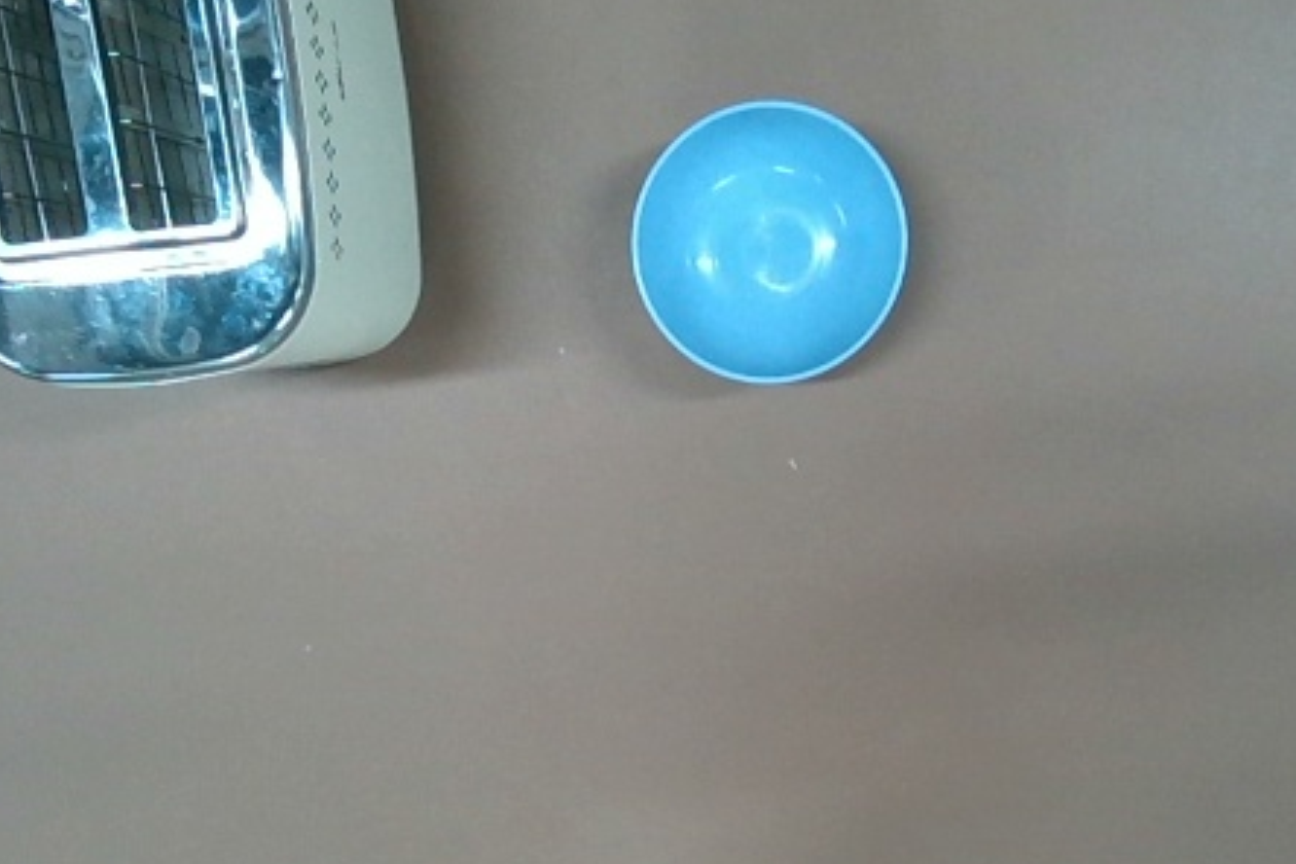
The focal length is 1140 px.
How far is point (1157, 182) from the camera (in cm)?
58.7
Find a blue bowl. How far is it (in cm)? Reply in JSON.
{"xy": [769, 229], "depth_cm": 58.1}
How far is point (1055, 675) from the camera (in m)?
0.638
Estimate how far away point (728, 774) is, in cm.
65.4
